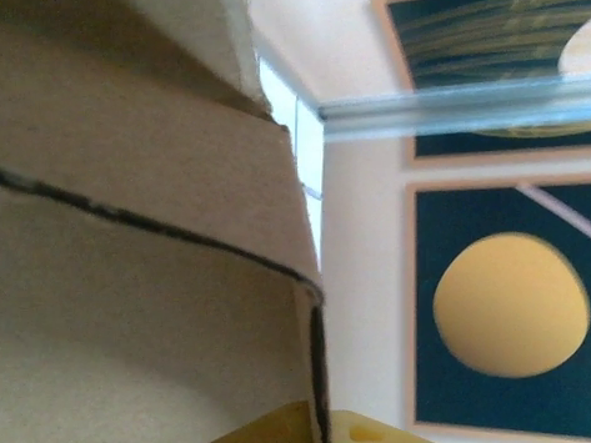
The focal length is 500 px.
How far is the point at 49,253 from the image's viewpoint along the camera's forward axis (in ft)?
0.35

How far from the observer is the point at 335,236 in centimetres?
68.4

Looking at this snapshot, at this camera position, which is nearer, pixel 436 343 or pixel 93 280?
pixel 93 280

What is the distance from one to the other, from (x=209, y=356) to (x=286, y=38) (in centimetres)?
44.2

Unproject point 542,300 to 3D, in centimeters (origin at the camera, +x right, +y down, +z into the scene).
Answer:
(30.4, 9.7, 59.1)

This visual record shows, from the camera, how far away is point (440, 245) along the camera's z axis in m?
0.64

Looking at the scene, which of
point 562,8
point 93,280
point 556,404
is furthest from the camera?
point 556,404

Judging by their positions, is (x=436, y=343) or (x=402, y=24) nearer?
(x=402, y=24)

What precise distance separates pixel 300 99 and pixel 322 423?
1.717 feet

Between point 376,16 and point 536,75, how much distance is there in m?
0.24

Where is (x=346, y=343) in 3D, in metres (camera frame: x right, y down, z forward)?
(0.069, 0.165, 0.654)

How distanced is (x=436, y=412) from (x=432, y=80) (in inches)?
16.29

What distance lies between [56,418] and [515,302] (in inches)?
23.34

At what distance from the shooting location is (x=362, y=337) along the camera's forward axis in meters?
0.65

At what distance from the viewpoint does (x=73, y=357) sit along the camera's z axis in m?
0.11

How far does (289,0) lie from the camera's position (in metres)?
0.44

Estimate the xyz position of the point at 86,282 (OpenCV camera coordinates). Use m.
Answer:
(-0.046, 0.013, 0.109)

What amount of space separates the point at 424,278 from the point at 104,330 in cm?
57.4

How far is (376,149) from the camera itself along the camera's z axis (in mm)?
689

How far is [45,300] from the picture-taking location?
0.11 m

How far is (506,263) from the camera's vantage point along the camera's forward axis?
61.2cm

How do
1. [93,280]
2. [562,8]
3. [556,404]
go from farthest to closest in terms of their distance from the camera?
[556,404] > [562,8] > [93,280]

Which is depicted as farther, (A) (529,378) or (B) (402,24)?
(A) (529,378)
